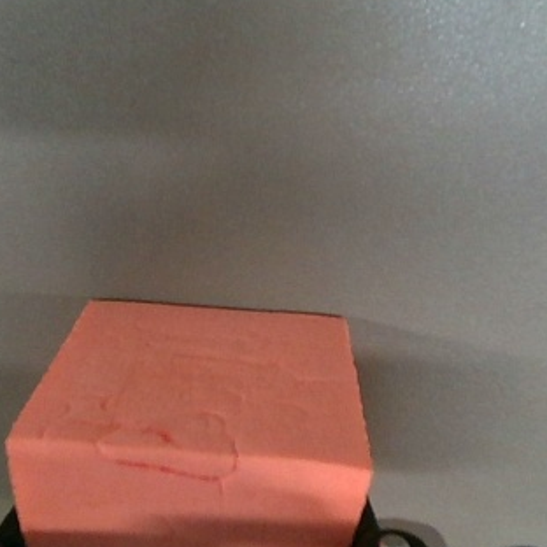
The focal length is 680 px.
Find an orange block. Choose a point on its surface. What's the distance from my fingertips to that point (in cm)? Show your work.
Where the fingertips would meet: at (200, 482), depth: about 16.4 cm
Orange block: at (191, 468), depth: about 11.5 cm
Ahead = object depth - fingertip depth = 11.5 - 16.4 = -4.9 cm
Right of the fingertips: about 0.2 cm
Down from the fingertips: about -2.0 cm
Distance = sqrt(ahead^2 + right^2 + down^2) = sqrt((-4.9)^2 + 0.2^2 + (-2.0)^2) = 5.3 cm
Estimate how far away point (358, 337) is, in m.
0.16
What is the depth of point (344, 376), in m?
0.14
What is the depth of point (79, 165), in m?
0.15
